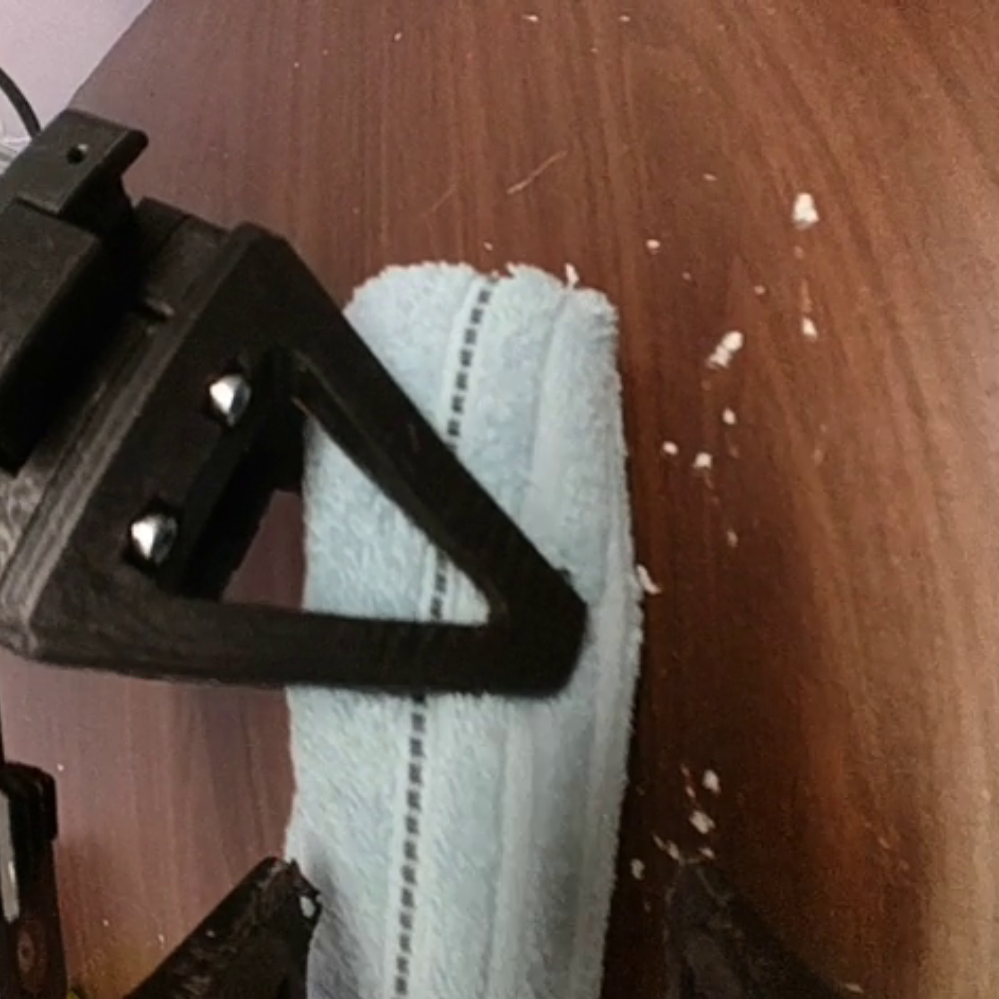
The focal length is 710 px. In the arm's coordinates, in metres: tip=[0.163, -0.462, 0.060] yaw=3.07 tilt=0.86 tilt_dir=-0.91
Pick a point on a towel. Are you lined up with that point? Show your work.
Towel: at (454, 817)
Spot straight below the gripper: (503, 892)
Error right in the picture ~ -0.005 m
Error up in the picture ~ 0.012 m
Picture right, in the arm's axes = (cos(yaw), sin(yaw)) = (cos(3.07), sin(3.07)) = (-0.997, 0.072)
Picture up, in the arm's axes = (-sin(yaw), cos(yaw)) = (-0.072, -0.997)
Move = error right * picture right + error up * picture up = -0.005 * (-0.997, 0.072) + 0.012 * (-0.072, -0.997) = (0.004, -0.012) m
New position = tip + move = (0.163, -0.462) + (0.004, -0.012) = (0.167, -0.474) m
Length of the move = sqrt(0.004**2 + (-0.012)**2) = 0.013 m
Lined up (within 0.02 m)? 0.013 < 0.02, so yes
